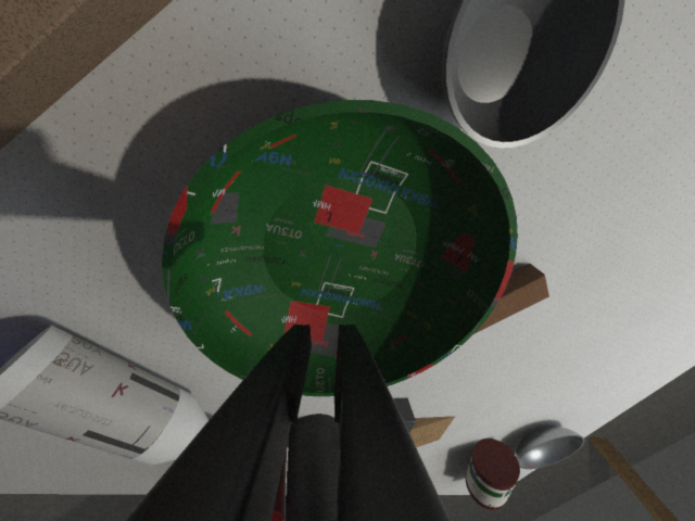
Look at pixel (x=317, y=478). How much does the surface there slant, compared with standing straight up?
1 degree
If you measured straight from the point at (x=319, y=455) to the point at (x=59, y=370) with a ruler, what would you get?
24.5 cm
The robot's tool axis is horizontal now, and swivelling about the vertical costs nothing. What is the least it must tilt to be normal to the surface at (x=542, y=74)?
42 degrees
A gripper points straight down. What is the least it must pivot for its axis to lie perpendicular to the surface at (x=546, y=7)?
47 degrees
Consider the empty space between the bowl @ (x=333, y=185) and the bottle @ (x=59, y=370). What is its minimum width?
9.5 cm
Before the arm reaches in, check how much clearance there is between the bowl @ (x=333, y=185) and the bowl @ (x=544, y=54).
0.8 cm
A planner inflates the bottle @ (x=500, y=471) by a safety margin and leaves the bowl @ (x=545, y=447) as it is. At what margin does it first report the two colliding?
1.5 cm
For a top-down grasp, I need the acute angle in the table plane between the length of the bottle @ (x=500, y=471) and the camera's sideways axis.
83 degrees
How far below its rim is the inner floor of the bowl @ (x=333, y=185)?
5.3 cm
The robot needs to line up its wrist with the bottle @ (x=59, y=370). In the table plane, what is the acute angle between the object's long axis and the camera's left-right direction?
57 degrees
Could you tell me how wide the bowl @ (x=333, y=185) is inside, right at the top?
20.6 cm
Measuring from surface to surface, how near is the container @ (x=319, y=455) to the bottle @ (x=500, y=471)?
23.4 cm
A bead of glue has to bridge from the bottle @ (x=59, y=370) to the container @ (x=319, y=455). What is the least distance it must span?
7.2 cm
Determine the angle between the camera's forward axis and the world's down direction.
33 degrees
